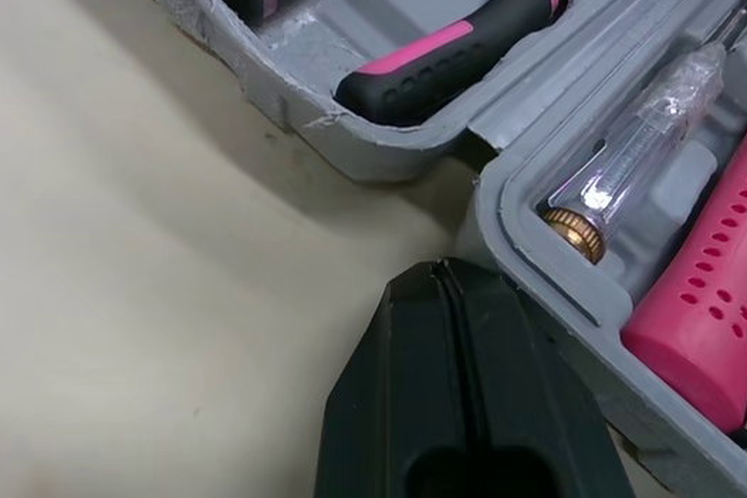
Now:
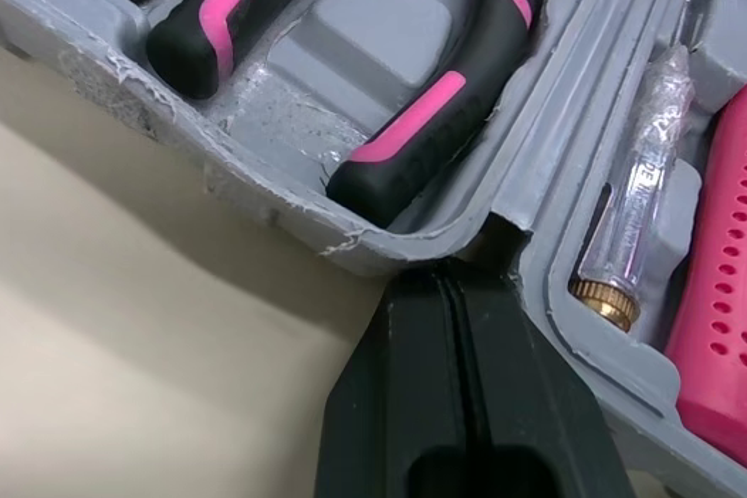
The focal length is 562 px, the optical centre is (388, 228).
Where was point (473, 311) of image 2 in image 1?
on the gripper
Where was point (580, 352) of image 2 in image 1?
moved
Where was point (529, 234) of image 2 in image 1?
moved
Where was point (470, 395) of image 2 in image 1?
on the gripper
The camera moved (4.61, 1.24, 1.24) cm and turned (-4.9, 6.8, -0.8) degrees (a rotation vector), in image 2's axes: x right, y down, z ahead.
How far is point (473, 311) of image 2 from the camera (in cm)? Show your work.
Same point in image 1: it moves with the camera, so can't triangulate
Depth by eye ≈ 7.2 cm
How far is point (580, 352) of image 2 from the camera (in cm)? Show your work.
Same point in image 1: it moved, so can't triangulate
Depth by eye ≈ 7.9 cm
